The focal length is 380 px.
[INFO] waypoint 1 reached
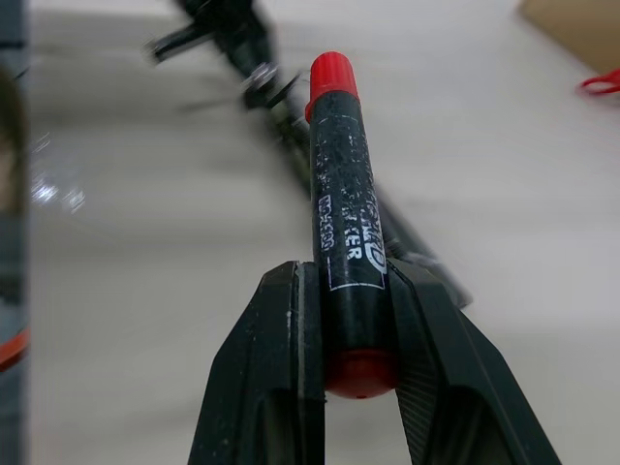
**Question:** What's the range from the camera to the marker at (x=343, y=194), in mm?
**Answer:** 97 mm.

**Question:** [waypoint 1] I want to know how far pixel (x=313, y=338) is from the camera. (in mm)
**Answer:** 67 mm.

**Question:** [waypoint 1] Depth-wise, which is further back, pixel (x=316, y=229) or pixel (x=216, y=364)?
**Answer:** Pixel (x=316, y=229).

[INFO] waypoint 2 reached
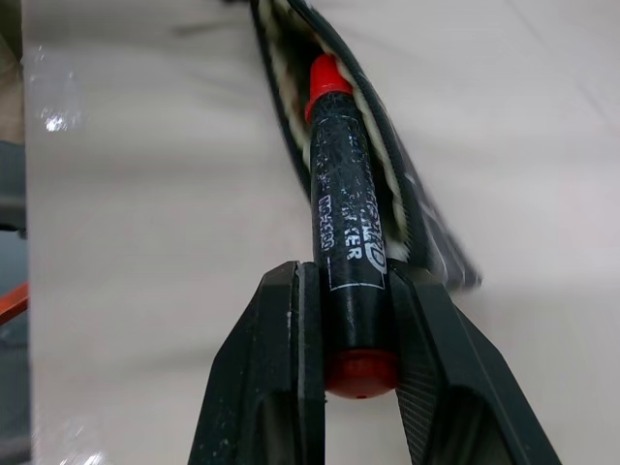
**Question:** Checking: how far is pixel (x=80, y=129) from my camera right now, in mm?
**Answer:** 235 mm.

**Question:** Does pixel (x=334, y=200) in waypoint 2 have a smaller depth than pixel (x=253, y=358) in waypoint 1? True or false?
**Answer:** False.

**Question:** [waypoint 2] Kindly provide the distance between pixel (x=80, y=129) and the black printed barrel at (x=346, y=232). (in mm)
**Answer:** 216 mm.

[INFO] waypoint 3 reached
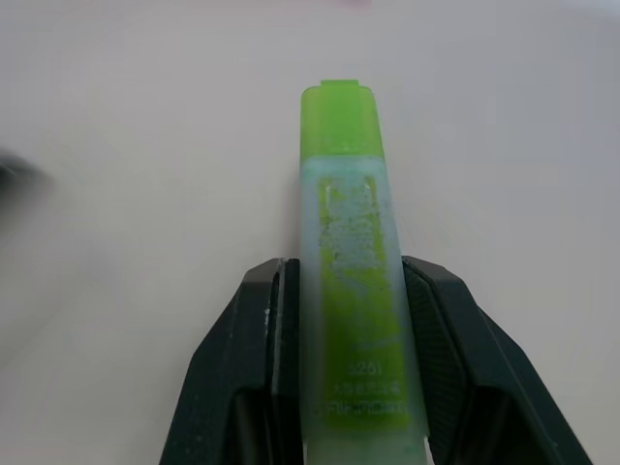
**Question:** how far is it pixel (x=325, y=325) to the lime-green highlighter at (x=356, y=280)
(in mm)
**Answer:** 12 mm.

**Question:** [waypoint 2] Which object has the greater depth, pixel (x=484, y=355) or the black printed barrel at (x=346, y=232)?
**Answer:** The black printed barrel at (x=346, y=232).

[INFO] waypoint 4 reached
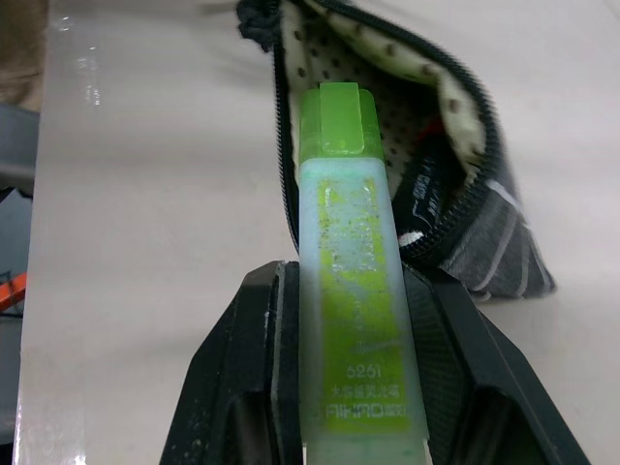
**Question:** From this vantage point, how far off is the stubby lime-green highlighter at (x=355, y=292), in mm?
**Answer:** 79 mm.

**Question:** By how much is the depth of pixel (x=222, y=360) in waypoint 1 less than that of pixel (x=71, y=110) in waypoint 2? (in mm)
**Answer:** 177 mm.

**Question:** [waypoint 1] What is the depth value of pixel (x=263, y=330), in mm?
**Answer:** 66 mm.

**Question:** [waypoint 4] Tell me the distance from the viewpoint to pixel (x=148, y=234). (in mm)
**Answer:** 194 mm.

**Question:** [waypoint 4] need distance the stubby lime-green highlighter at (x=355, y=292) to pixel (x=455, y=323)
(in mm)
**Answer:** 20 mm.

